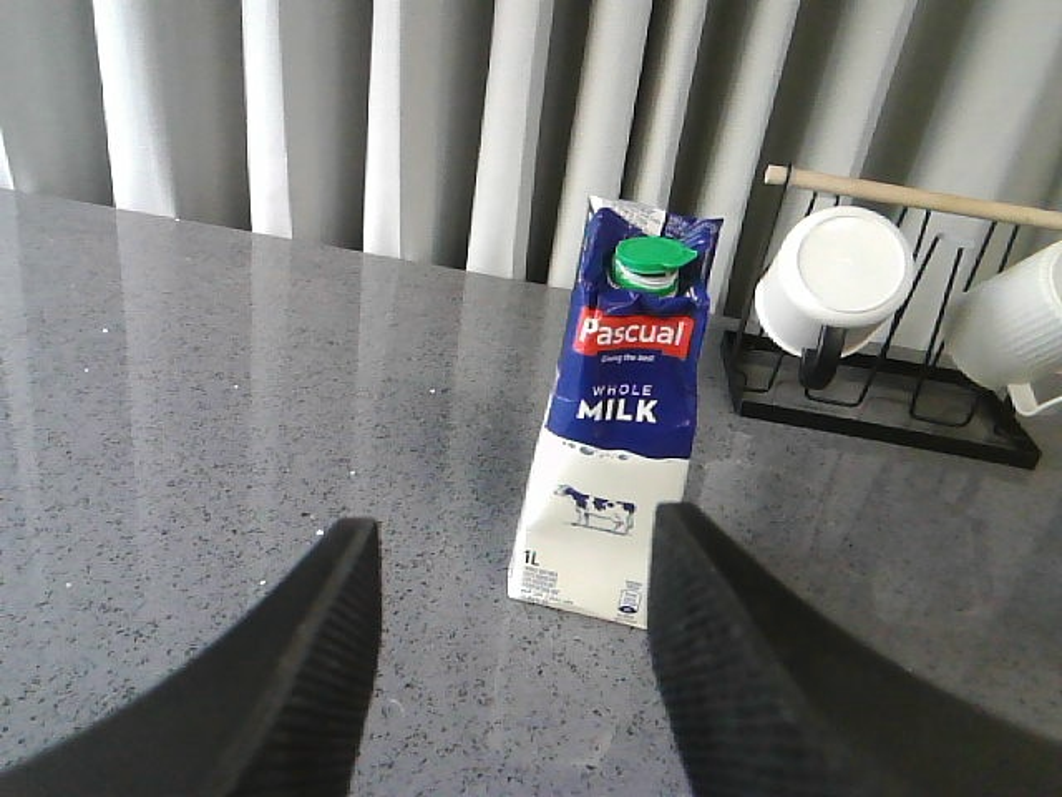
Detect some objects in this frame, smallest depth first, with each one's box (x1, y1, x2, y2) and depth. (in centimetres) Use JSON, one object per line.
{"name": "blue milk carton", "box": [508, 199, 722, 628], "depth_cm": 35.9}
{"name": "white mug", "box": [755, 206, 914, 389], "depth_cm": 54.3}
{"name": "white mug", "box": [946, 241, 1062, 417], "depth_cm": 56.4}
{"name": "black metal dish rack", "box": [722, 166, 1059, 470], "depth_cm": 66.4}

